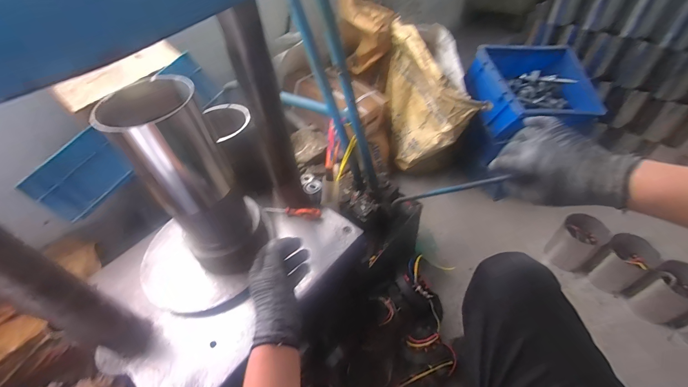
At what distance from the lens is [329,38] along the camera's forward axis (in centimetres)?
57.4

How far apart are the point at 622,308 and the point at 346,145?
3.346ft

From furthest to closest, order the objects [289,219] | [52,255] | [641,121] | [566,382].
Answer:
[641,121]
[52,255]
[289,219]
[566,382]

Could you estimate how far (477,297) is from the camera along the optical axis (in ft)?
1.899

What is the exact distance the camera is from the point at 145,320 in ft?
1.855

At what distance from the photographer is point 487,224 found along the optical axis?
1202 millimetres

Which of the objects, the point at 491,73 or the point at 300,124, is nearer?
the point at 491,73

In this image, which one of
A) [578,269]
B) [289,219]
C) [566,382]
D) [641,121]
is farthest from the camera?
[641,121]

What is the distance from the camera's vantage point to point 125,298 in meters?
0.601

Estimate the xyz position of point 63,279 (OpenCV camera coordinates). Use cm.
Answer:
(-36.9, 11.3, 41.0)

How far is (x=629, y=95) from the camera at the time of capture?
124.6 cm

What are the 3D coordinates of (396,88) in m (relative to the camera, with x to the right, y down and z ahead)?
(0.195, -0.389, 1.158)

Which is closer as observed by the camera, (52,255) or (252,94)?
(252,94)

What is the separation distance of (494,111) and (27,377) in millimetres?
1497

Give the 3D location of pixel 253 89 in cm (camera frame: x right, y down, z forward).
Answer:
(-14.7, -16.9, 50.5)

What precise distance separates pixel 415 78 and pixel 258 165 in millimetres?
690

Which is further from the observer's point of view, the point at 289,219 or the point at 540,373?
the point at 289,219

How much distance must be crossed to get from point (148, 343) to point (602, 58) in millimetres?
1744

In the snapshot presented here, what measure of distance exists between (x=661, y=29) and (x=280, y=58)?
140.8 centimetres

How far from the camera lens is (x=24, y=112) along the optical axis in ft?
2.961

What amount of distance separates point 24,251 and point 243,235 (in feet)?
0.921

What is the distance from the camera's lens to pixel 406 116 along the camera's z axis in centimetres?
124.8

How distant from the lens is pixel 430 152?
1181mm
